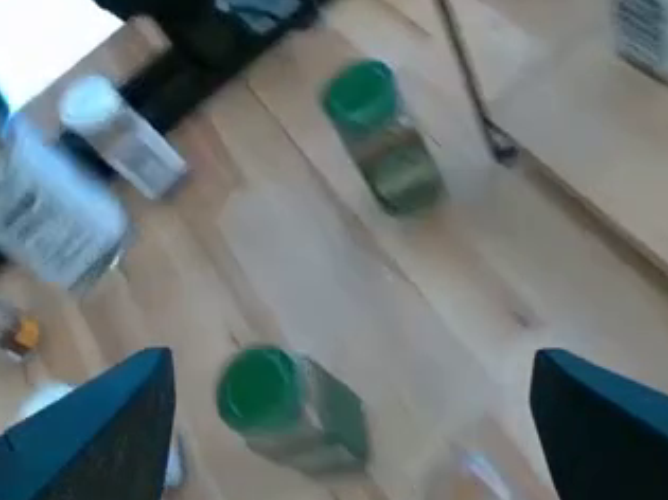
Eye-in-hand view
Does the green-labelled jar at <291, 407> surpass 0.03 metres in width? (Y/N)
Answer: Y
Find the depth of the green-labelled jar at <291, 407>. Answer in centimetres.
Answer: The camera is 31.7 centimetres from the green-labelled jar at <291, 407>.
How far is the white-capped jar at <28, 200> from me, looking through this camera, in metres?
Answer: Around 0.285 metres.
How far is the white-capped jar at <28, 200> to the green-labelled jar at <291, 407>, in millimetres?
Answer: Around 147 millimetres, point to point.
